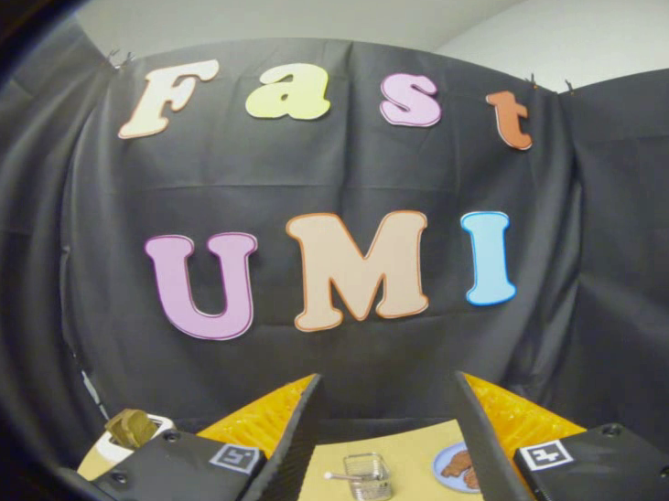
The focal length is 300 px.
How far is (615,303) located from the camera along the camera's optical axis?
0.744m

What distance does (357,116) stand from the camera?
82.8 centimetres

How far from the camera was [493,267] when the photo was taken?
847mm

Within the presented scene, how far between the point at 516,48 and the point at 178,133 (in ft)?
8.519

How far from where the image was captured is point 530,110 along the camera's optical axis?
1.016 meters

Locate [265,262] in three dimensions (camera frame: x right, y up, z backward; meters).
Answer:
(-0.170, -0.033, -0.728)

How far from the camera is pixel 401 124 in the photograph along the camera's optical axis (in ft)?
2.811

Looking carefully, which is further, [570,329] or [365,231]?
[570,329]

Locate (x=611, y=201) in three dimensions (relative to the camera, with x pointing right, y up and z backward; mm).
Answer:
(1130, 259, -841)

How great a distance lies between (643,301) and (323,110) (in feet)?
4.482

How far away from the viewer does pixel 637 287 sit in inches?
26.88

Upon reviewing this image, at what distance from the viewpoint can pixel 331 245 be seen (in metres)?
0.756

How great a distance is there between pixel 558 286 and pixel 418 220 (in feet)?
2.157

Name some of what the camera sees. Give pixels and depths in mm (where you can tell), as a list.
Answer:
- round blue coaster [448,482]: 373 mm
- small clear glass cup [367,476]

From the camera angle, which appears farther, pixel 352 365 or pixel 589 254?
pixel 589 254

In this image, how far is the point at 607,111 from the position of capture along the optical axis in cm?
86.3

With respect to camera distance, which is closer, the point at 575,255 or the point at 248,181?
the point at 248,181

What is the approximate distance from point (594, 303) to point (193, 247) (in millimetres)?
1382
